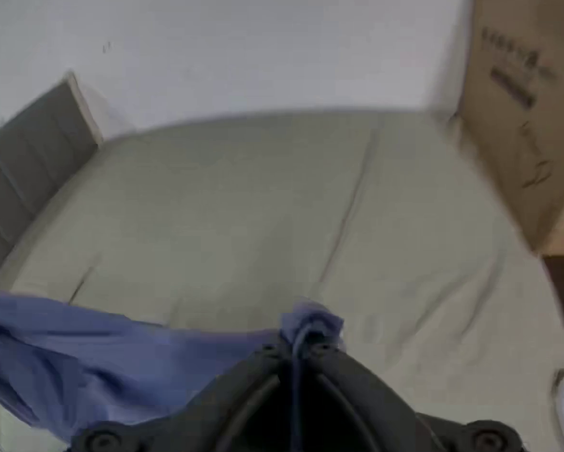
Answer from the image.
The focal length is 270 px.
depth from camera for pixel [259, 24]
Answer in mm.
668
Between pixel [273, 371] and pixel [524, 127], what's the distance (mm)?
558
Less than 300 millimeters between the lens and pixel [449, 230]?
Nope
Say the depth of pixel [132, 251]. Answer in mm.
550
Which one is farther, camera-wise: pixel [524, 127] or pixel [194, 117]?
pixel [194, 117]
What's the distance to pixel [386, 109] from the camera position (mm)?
811
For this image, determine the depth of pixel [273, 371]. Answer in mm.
82
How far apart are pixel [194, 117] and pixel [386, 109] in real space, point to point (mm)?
687
